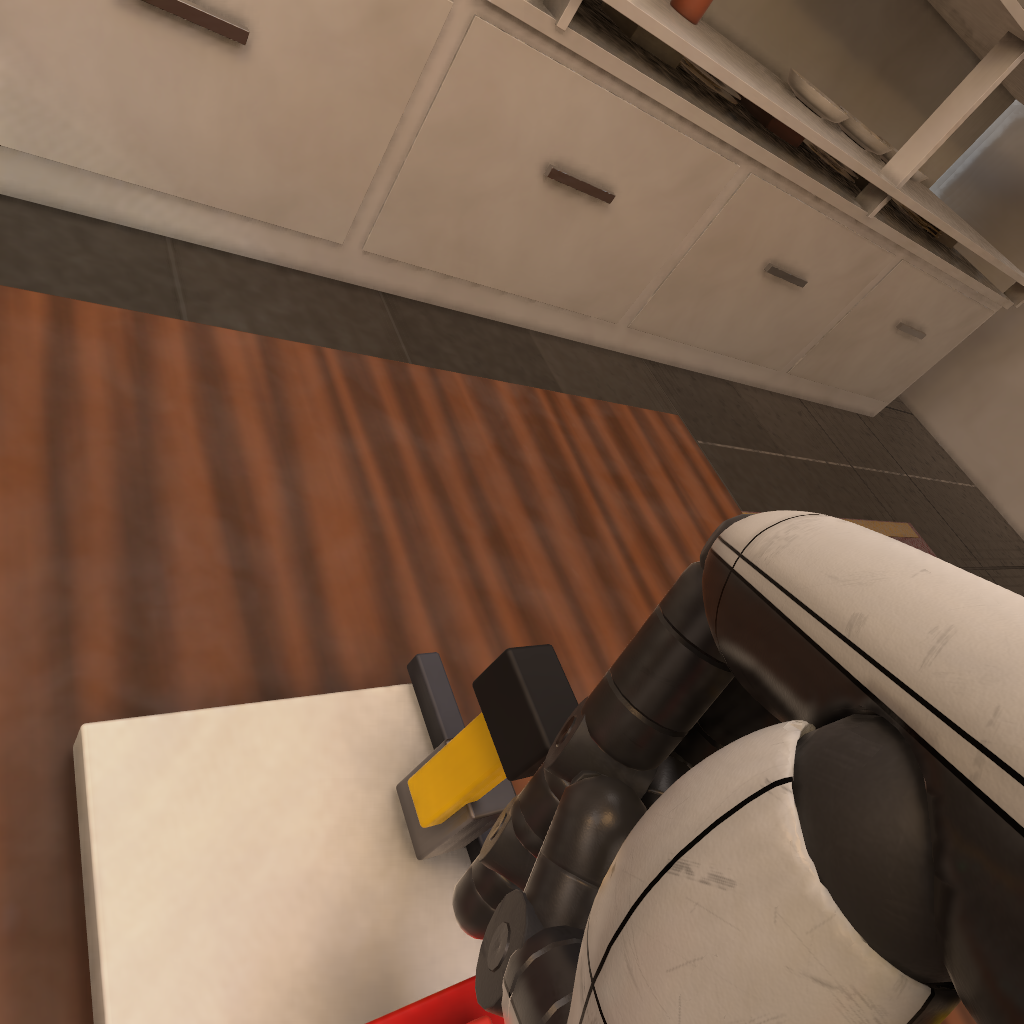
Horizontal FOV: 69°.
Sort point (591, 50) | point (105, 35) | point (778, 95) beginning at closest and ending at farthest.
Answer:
point (105, 35) → point (591, 50) → point (778, 95)

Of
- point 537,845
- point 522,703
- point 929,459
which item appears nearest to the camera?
point 537,845

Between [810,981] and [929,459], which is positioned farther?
[929,459]

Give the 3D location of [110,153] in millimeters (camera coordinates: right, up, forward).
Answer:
(-899, 803, 1669)

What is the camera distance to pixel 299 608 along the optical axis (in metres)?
0.419

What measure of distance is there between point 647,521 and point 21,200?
1.744 metres

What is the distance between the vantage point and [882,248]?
3.011 metres

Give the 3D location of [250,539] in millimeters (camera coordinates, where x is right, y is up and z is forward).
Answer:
(-151, -16, 431)

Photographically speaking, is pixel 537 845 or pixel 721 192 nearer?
pixel 537 845

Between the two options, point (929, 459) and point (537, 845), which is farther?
point (929, 459)

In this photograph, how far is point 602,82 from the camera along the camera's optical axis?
1.982m

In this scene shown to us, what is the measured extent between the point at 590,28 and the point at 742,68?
0.629 meters

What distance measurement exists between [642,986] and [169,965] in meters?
0.241

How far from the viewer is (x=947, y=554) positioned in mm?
3483

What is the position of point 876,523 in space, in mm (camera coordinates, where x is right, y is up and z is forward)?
(1556, -49, 3180)

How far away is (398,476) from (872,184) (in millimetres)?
2912

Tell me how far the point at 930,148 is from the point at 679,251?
0.960m

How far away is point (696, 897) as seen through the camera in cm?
9.5

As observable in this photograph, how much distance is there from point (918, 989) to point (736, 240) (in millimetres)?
2865

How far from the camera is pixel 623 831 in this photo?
0.162 m

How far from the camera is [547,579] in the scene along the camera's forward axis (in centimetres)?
55.0

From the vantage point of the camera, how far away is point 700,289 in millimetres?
2797

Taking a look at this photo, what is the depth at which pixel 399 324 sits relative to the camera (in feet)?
7.228
